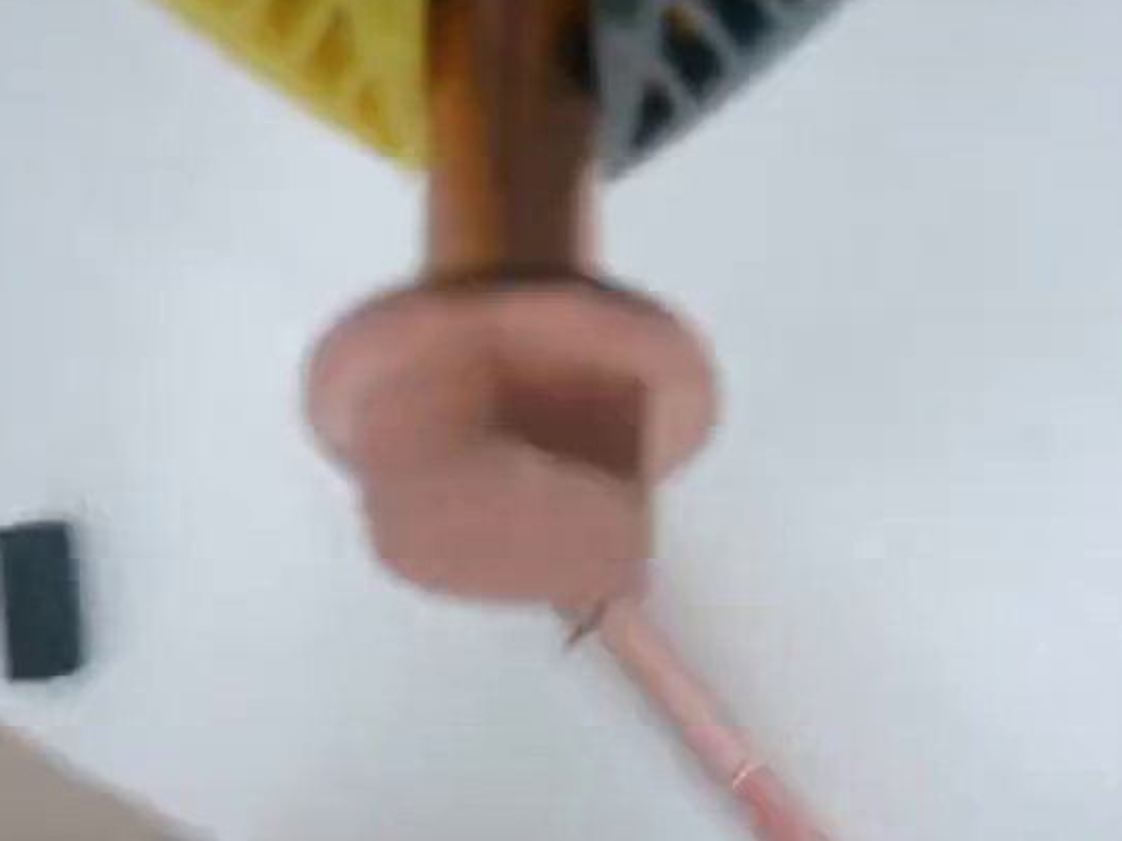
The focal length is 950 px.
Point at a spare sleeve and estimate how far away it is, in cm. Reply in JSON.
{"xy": [36, 597], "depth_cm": 30.0}
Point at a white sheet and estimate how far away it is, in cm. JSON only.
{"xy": [968, 381], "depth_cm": 40.5}
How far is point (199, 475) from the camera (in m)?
0.326
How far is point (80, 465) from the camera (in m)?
0.314
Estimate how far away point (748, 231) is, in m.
0.392
